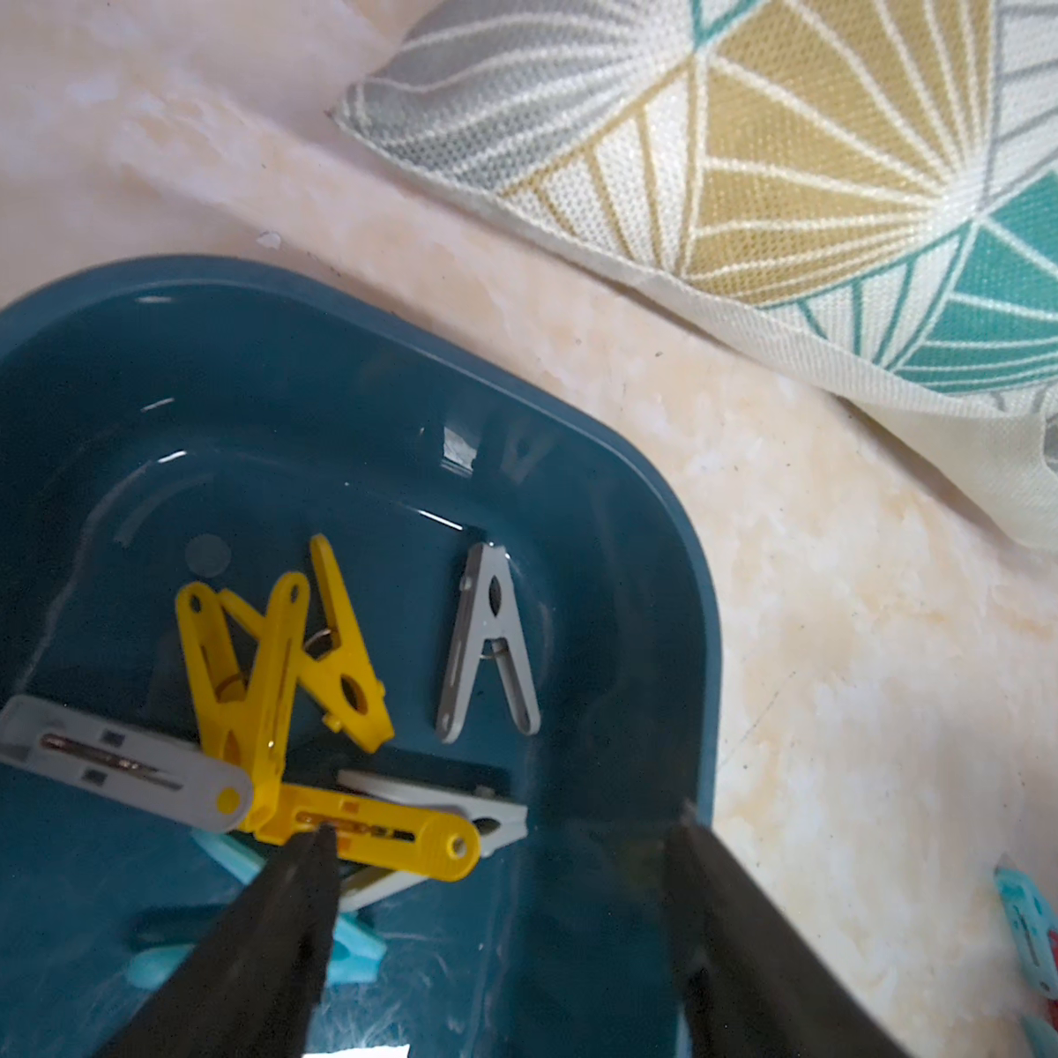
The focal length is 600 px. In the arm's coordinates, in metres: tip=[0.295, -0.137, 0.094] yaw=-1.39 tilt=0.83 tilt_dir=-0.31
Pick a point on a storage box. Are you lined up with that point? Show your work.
Storage box: pixel (697, 586)
Where the gripper would land if lowered straight down: (388, 799)
Offset right in the picture ≈ 0.067 m
Offset up in the picture ≈ 0.047 m
Picture right, in the arm's axes = (cos(yaw), sin(yaw)) = (cos(-1.39), sin(-1.39)) = (0.180, -0.984)
Picture up, in the arm's axes = (-sin(yaw), cos(yaw)) = (0.984, 0.180)
Move = offset right × picture right + offset up × picture up = 0.067 × (0.180, -0.984) + 0.047 × (0.984, 0.180) = (0.058, -0.057) m
New position = tip + move = (0.295, -0.137) + (0.058, -0.057) = (0.353, -0.194) m
Length of the move = √(0.058² + (-0.057)²) = 0.081 m
Lined up (within 0.02 m)? 0.081 ≥ 0.02, so no
